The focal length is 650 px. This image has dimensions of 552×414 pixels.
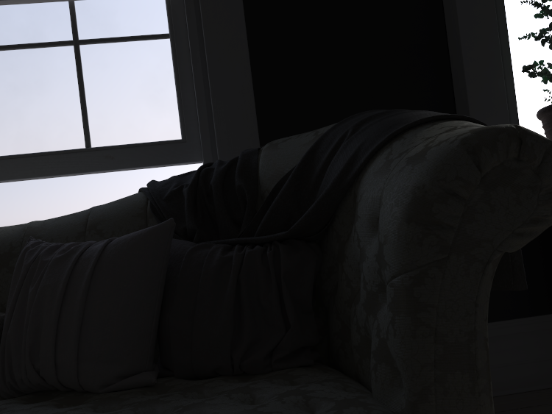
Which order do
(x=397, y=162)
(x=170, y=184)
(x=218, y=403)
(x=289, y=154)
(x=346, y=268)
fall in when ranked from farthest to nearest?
(x=170, y=184), (x=289, y=154), (x=346, y=268), (x=397, y=162), (x=218, y=403)

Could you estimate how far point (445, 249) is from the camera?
121 cm

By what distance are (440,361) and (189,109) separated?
188 cm

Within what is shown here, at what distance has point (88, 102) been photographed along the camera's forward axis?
2778 millimetres

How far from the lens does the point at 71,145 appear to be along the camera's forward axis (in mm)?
2753

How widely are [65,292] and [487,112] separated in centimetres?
199

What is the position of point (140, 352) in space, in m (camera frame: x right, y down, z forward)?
(-0.35, 0.38, 1.68)

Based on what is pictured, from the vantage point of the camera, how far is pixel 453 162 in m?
1.23

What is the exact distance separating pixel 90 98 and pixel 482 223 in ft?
6.59

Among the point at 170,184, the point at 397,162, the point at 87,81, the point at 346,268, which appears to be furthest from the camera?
the point at 87,81

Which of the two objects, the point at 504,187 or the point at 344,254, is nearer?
the point at 504,187

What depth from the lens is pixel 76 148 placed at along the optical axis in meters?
2.74

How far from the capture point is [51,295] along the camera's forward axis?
1723mm

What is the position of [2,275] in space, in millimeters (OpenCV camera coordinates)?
(-858, 215, 2042)

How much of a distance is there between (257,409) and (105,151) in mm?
1745

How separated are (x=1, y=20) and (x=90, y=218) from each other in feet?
3.69

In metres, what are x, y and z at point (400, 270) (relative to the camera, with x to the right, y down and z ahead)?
(0.24, 0.12, 1.25)

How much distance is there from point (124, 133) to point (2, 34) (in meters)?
0.64

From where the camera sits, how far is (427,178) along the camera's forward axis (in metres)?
1.24

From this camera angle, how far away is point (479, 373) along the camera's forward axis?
119cm

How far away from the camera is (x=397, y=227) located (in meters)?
1.27

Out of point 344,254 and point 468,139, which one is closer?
point 468,139

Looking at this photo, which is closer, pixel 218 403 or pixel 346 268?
pixel 218 403
